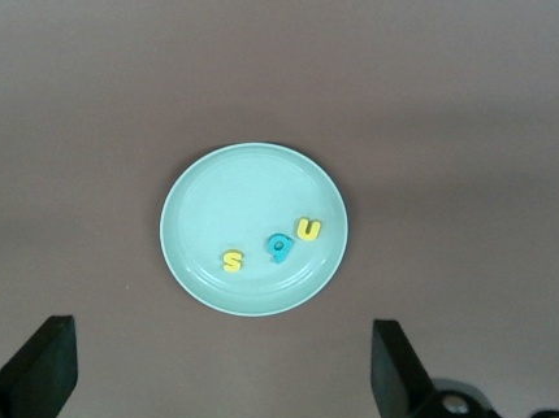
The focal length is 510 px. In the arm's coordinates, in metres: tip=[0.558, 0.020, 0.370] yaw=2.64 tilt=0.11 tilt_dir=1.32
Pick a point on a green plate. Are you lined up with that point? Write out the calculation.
Green plate: at (220, 199)
Where the gripper would land: (237, 126)
Offset right in the picture ≈ -0.021 m
Offset up in the picture ≈ -0.079 m
Picture right, in the arm's axes = (cos(yaw), sin(yaw)) = (cos(2.64), sin(2.64)) = (-0.877, 0.481)
Picture up, in the arm's axes = (-sin(yaw), cos(yaw)) = (-0.481, -0.877)
Move = offset right · picture right + offset up · picture up = -0.021 · (-0.877, 0.481) + (-0.079) · (-0.481, -0.877) = (0.056, 0.059) m
Target = tip + move = (0.558, 0.020) + (0.056, 0.059) = (0.614, 0.079) m
Distance to move = √(0.056² + 0.059²) = 0.081 m
Lined up (within 0.02 m)? 0.081 ≥ 0.02, so no
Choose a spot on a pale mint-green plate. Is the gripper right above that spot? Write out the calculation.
Pale mint-green plate: at (220, 288)
Where the gripper would land: (237, 126)
Offset right in the picture ≈ -0.024 m
Offset up in the picture ≈ -0.183 m
Picture right, in the arm's axes = (cos(yaw), sin(yaw)) = (cos(2.64), sin(2.64)) = (-0.877, 0.481)
Picture up, in the arm's axes = (-sin(yaw), cos(yaw)) = (-0.481, -0.877)
Move = offset right · picture right + offset up · picture up = -0.024 · (-0.877, 0.481) + (-0.183) · (-0.481, -0.877) = (0.109, 0.149) m
Target = tip + move = (0.558, 0.020) + (0.109, 0.149) = (0.667, 0.169) m
Distance to move = √(0.109² + 0.149²) = 0.185 m
Lined up (within 0.02 m)? 0.185 ≥ 0.02, so no
